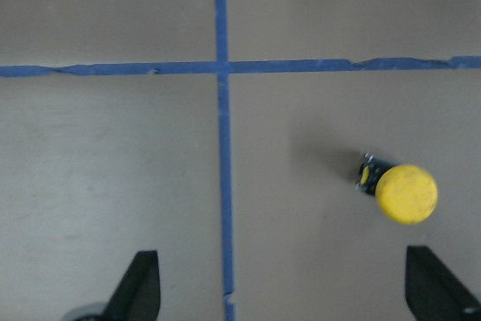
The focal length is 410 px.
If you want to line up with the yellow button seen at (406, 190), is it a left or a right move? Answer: My answer: right.
